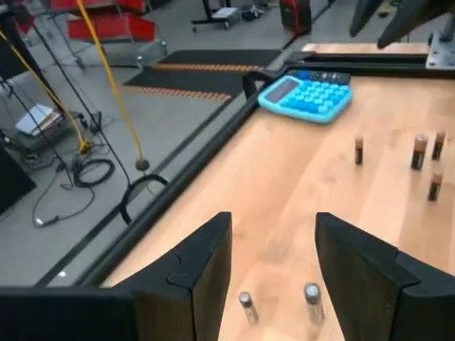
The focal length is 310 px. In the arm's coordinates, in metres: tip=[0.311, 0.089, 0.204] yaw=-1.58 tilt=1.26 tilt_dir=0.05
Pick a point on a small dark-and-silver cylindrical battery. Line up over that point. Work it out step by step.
Small dark-and-silver cylindrical battery: at (245, 301)
Where the gripper would land: below the picture
Gap right in the picture ≈ -0.049 m
Gap up in the picture ≈ 0.072 m
Picture right, in the arm's axes = (cos(yaw), sin(yaw)) = (cos(-1.58), sin(-1.58)) = (-0.009, -1.000)
Picture up, in the arm's axes = (-sin(yaw), cos(yaw)) = (1.000, -0.009)
Move = gap right * picture right + gap up * picture up = -0.049 * (-0.009, -1.000) + 0.072 * (1.000, -0.009) = (0.072, 0.048) m
Target = tip + move = (0.311, 0.089) + (0.072, 0.048) = (0.383, 0.137) m
Length of the move = sqrt(0.072^2 + 0.048^2) = 0.087 m
Lined up before moving (within 0.02 m)? 0.087 >= 0.02, so no
